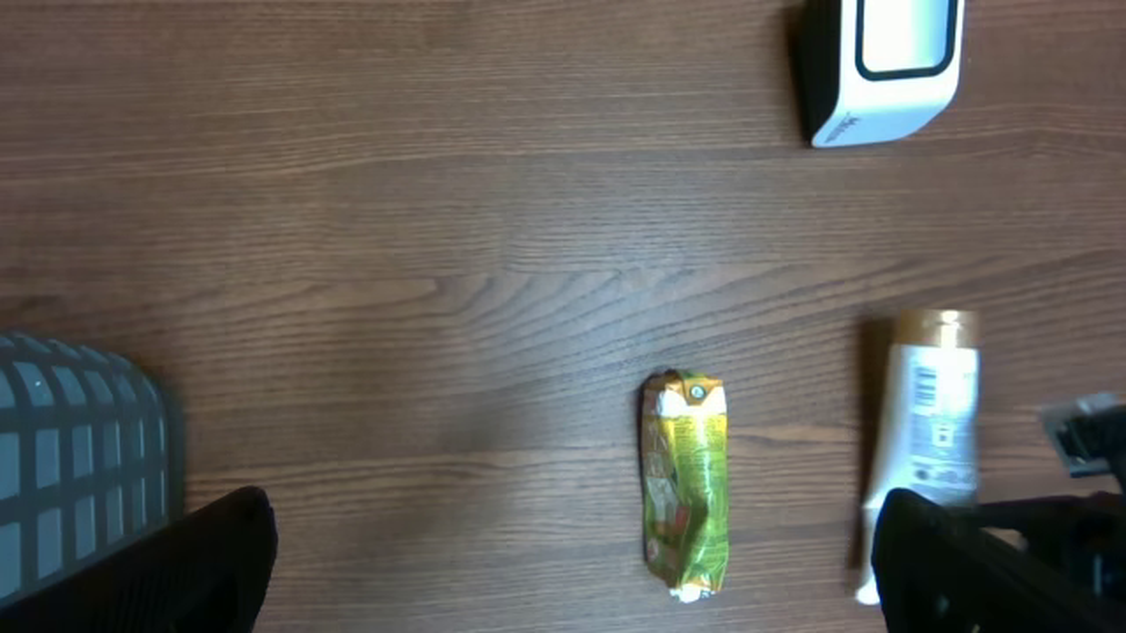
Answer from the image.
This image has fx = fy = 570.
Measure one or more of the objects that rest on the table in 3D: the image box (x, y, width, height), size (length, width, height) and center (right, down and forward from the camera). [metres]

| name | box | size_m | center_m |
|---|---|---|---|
| green snack bar wrapper | [640, 371, 88, 232] | [0.136, 0.047, 0.058] | [0.079, 0.106, 0.378] |

